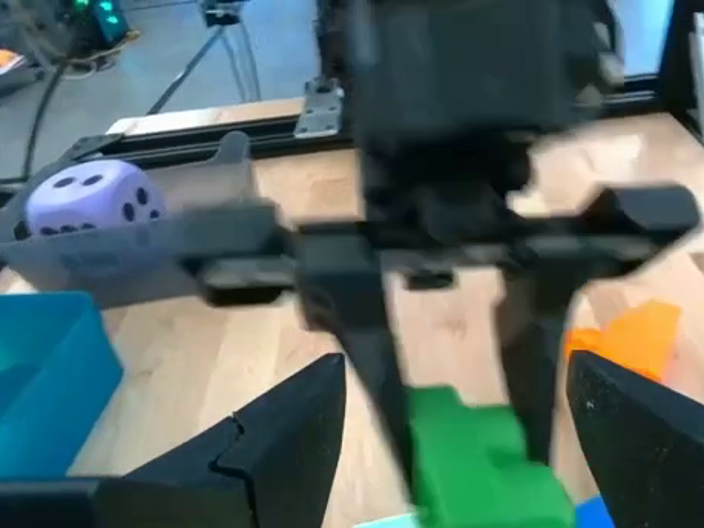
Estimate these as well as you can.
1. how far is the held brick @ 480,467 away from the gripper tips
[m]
0.036 metres
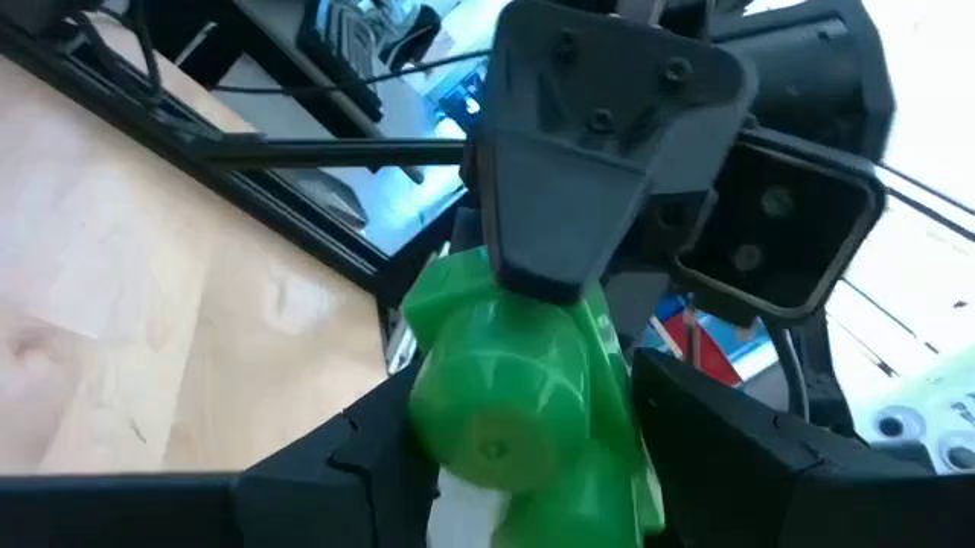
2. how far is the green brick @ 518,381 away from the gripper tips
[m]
0.042 metres
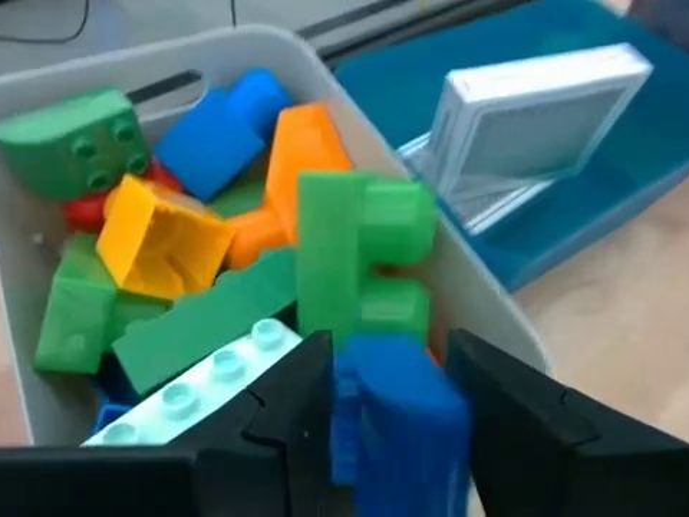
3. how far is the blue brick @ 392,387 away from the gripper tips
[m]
0.016 metres
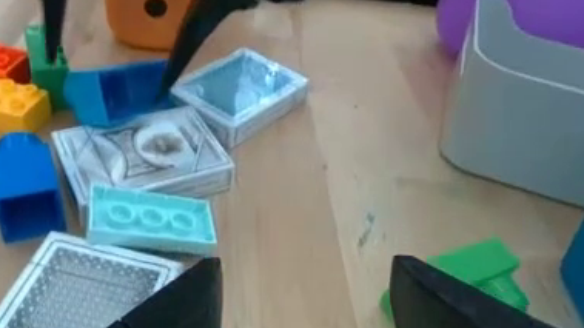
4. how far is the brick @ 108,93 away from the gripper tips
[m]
0.230 metres
